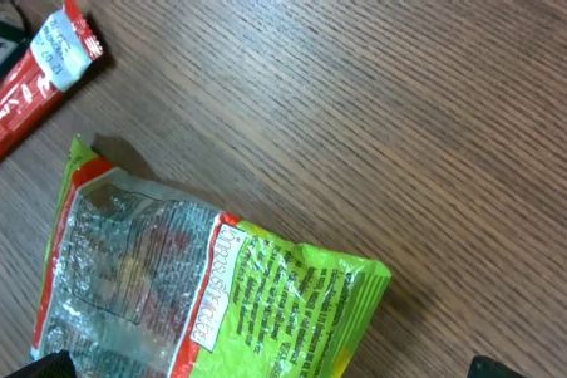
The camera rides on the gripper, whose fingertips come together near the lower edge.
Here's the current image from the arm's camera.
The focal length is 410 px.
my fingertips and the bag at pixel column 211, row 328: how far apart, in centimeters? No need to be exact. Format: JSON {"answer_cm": 7}
